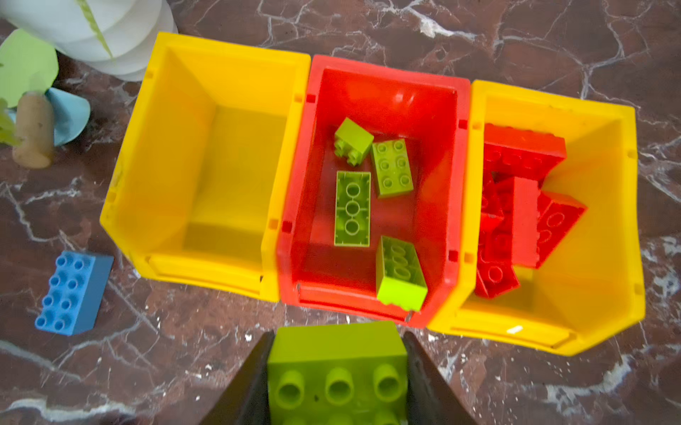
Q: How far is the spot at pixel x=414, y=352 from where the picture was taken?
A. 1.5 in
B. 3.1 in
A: B
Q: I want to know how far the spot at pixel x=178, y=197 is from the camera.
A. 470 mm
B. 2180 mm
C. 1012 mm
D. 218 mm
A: D
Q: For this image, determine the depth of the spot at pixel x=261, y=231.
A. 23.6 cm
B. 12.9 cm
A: A
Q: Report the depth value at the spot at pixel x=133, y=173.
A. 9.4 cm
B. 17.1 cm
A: B
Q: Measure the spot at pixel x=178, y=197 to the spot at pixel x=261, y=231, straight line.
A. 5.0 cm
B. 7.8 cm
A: B
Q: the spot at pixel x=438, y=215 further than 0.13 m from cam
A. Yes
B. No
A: A
